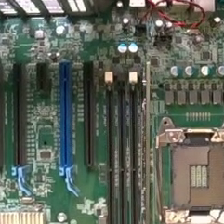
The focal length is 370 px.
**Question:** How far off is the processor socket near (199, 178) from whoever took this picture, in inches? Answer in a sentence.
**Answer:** The processor socket near (199, 178) sits 12.6 inches from the camera.

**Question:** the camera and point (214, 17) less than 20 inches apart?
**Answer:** Yes

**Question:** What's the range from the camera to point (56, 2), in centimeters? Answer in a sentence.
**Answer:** Point (56, 2) is at a depth of 29.3 centimeters.

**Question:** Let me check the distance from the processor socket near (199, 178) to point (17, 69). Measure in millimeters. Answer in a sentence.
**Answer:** The segment joining the processor socket near (199, 178) and point (17, 69) has a length of 186 millimeters.

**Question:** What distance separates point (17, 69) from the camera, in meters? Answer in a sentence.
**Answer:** The estimated depth of point (17, 69) from the camera is 0.321 meters.

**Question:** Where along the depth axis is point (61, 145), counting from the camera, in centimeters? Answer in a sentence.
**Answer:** From where the picture was taken, point (61, 145) is about 31.7 centimeters away.

